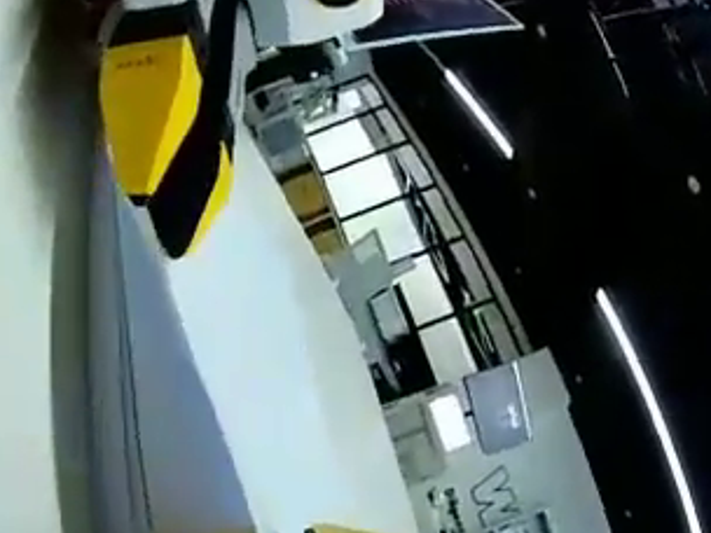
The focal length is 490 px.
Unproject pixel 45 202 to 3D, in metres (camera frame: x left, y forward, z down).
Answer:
(0.091, 0.126, -0.022)

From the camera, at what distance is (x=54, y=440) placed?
92 mm

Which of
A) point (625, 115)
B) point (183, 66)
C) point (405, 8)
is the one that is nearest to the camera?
point (183, 66)

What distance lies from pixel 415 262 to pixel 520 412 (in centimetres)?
299.4

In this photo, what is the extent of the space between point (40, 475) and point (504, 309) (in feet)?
18.584

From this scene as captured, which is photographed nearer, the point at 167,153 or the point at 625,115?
the point at 167,153

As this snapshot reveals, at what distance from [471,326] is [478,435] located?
2.592 metres

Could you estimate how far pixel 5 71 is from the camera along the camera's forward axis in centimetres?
12.1

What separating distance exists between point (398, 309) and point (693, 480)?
333.4cm

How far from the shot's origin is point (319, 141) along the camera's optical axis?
20.082ft

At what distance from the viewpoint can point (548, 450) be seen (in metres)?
4.790

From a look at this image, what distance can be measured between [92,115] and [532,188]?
4.592 m

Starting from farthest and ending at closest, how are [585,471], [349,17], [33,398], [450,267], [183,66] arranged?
1. [450,267]
2. [585,471]
3. [349,17]
4. [183,66]
5. [33,398]

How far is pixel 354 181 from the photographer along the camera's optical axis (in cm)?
588.8

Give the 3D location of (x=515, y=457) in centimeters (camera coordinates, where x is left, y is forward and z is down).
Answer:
(-178.8, 485.6, 199.9)

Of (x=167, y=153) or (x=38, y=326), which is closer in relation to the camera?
(x=38, y=326)

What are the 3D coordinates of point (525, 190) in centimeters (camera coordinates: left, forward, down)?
(-162.8, 449.3, -74.2)

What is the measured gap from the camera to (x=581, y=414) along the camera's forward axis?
4852 millimetres

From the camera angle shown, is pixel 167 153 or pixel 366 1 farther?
pixel 366 1

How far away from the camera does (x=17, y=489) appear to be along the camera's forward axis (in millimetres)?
73

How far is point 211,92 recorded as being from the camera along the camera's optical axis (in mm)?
182

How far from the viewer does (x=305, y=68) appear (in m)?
0.668

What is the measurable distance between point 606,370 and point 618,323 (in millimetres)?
1015
